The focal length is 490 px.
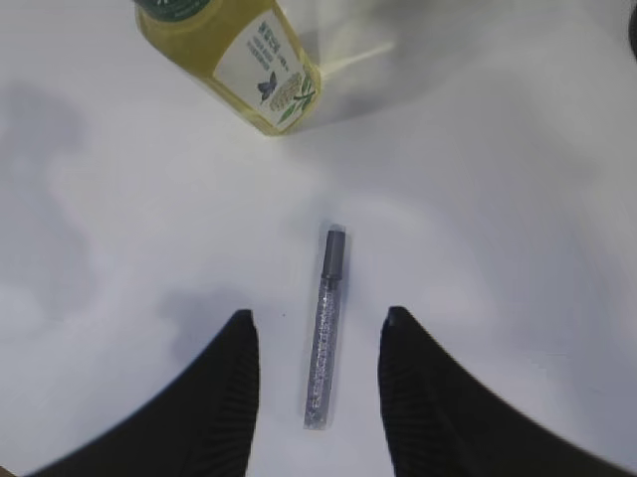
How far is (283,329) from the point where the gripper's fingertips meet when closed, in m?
0.224

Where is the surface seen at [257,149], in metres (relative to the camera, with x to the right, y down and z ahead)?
(-0.046, -0.052, 0.358)

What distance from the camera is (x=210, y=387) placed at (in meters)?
0.083

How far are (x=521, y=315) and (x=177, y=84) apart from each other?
295 mm

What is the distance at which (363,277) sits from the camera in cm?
33.0

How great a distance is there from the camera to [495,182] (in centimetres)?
31.8

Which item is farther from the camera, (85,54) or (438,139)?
(85,54)

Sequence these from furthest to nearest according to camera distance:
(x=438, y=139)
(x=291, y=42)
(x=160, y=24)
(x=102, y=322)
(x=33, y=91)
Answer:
(x=33, y=91), (x=102, y=322), (x=438, y=139), (x=291, y=42), (x=160, y=24)

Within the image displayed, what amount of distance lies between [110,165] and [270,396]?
214 millimetres

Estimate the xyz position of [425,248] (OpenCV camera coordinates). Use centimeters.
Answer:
(6.9, 1.9, 32.3)

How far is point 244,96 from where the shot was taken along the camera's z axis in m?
0.275

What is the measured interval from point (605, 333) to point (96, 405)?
0.351 meters

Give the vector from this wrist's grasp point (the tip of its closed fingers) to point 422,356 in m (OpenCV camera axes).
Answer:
(0.020, 0.000, -0.029)

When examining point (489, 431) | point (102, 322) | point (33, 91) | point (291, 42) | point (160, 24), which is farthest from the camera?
point (33, 91)

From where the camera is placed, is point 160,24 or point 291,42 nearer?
point 160,24

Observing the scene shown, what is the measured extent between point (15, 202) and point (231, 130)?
192mm

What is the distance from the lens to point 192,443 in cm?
6.7

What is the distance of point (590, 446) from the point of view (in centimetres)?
28.9

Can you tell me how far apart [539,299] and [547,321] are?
0.014 metres

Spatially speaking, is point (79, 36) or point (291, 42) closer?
point (291, 42)

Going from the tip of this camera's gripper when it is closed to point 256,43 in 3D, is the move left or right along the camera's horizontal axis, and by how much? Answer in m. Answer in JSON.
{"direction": "left", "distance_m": 0.031}

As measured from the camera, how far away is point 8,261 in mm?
396

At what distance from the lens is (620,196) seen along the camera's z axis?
0.301m

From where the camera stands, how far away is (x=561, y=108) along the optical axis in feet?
1.032

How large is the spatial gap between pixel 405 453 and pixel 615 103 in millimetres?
295

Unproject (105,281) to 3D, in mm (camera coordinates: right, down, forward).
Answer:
(-164, 47, 374)

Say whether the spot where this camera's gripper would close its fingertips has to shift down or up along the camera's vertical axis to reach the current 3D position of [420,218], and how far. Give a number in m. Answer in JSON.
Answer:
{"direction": "up", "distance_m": 0.027}
